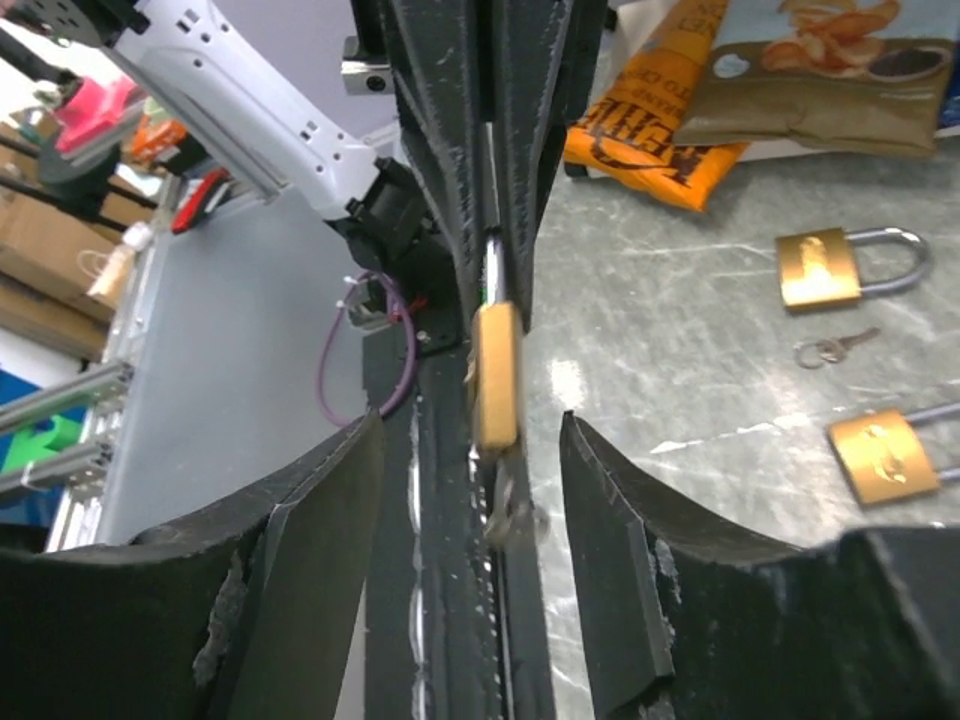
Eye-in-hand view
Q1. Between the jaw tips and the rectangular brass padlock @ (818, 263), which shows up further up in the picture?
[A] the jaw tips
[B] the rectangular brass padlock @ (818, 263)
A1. [B]

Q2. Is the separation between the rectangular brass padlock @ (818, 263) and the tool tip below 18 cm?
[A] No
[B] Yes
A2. [A]

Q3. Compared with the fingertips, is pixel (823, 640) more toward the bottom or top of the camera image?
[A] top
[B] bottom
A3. [B]

